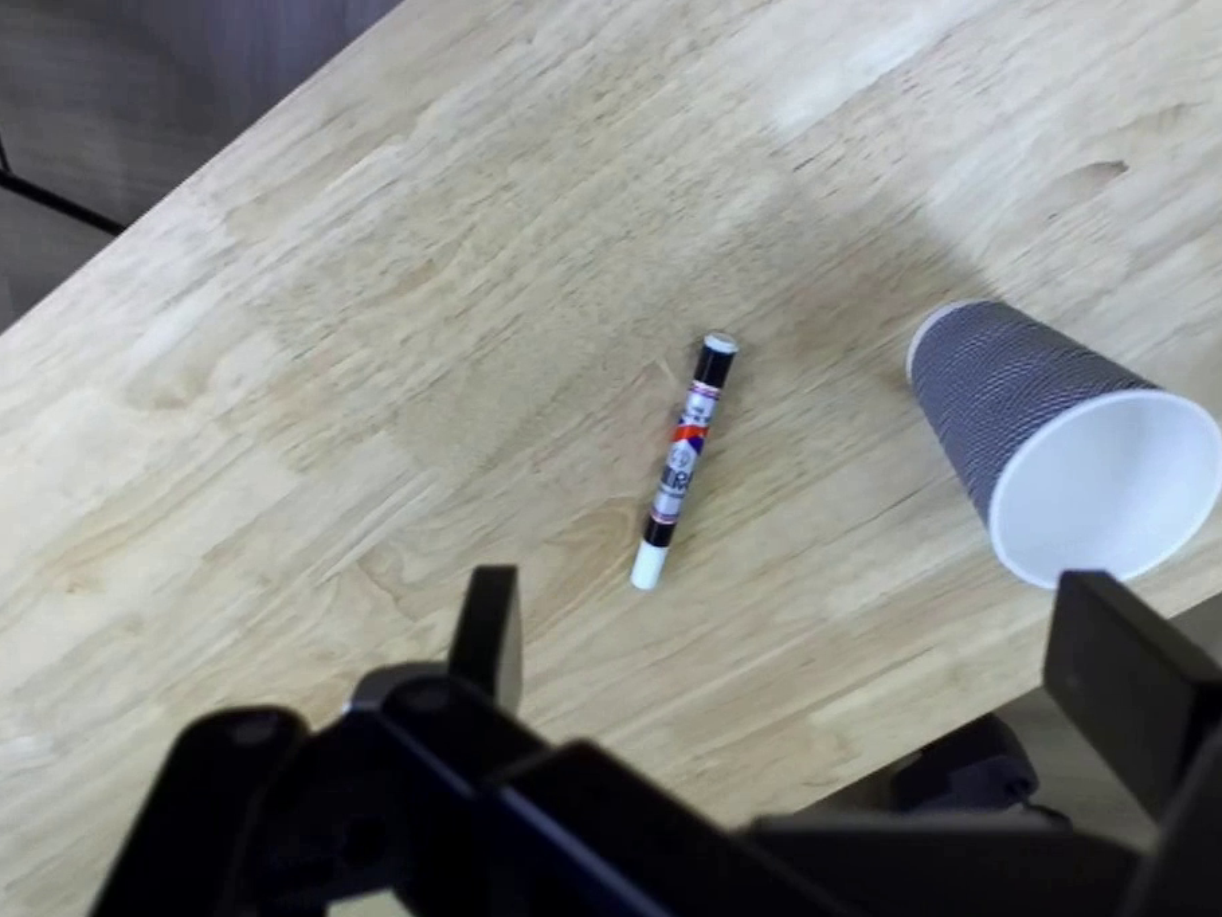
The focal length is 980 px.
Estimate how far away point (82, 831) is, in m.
0.610
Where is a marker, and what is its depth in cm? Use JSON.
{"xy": [716, 344], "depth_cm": 46.0}
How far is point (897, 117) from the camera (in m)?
0.428
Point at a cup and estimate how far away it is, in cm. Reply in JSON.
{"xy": [1087, 451], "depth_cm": 36.9}
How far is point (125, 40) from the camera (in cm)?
101.3
